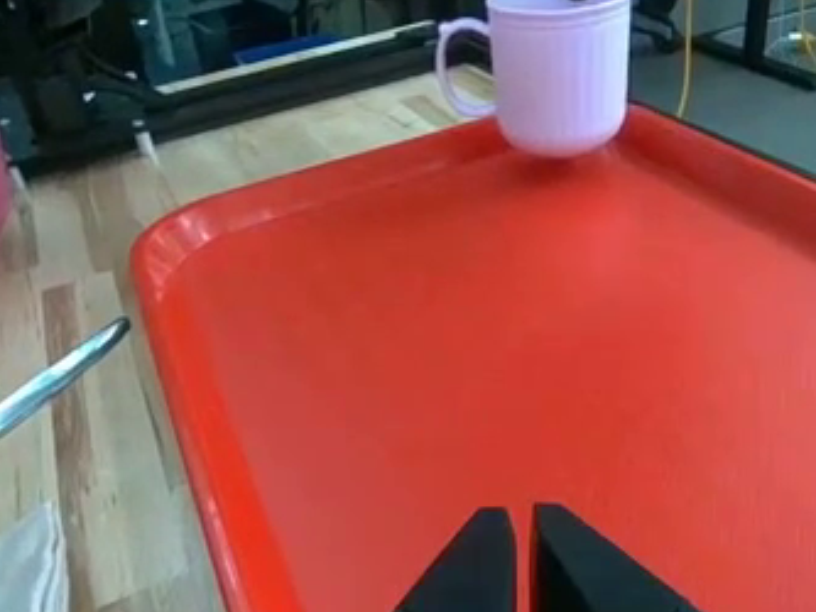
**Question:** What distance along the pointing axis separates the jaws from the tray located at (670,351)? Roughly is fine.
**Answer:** 25 cm in the pointing direction.

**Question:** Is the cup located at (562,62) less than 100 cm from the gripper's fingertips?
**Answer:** yes

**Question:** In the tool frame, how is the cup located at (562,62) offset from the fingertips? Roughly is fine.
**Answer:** The fingertips will meet the cup located at (562,62) after a gripper-frame move of 6 cm to the right, 8 cm up and 41 cm forward.

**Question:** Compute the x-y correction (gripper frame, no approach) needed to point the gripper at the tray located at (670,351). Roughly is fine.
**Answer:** It's 10 cm to the right and 5 cm down in the gripper's frame.

